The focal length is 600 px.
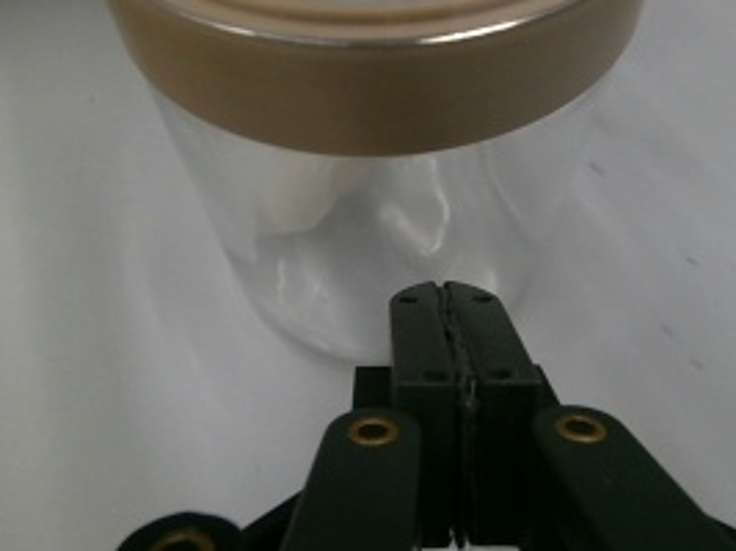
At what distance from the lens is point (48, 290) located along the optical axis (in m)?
0.155

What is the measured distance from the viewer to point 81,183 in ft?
0.565

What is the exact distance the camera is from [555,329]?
14.5 centimetres

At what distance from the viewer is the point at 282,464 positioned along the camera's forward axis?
131 millimetres

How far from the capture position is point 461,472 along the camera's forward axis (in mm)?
76

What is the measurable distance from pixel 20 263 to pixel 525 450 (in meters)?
0.143

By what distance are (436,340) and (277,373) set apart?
65 mm

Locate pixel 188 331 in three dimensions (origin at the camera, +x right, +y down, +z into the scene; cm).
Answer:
(-4.4, 1.4, 14.8)

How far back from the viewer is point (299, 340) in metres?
0.146

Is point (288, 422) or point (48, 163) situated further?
point (48, 163)

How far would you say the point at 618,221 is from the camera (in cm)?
16.0

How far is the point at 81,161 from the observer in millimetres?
176

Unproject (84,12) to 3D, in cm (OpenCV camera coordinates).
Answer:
(-9.7, -9.0, 20.9)

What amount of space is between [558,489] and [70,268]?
14.0cm

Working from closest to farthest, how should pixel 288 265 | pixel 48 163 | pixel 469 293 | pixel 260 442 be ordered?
pixel 469 293 < pixel 260 442 < pixel 288 265 < pixel 48 163

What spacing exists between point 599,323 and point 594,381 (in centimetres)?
1.6

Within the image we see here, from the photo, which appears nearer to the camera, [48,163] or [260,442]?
[260,442]

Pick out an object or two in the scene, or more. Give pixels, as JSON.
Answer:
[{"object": "jar", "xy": [356, 252]}]
